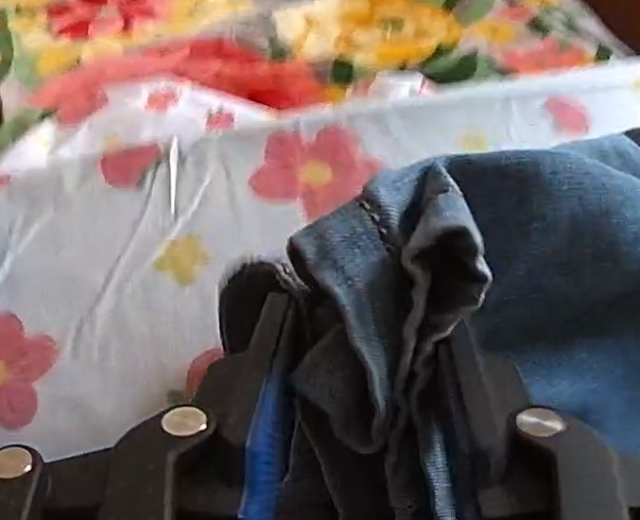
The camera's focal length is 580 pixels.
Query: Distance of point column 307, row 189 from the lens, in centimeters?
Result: approx. 27.6 cm
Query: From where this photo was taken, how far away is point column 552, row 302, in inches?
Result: approx. 5.2 in
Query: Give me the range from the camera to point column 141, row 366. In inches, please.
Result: approx. 8.5 in
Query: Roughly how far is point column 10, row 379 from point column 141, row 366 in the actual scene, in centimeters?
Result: approx. 5.6 cm
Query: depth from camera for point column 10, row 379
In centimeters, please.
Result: approx. 20.8 cm
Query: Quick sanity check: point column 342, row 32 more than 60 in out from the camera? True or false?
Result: false
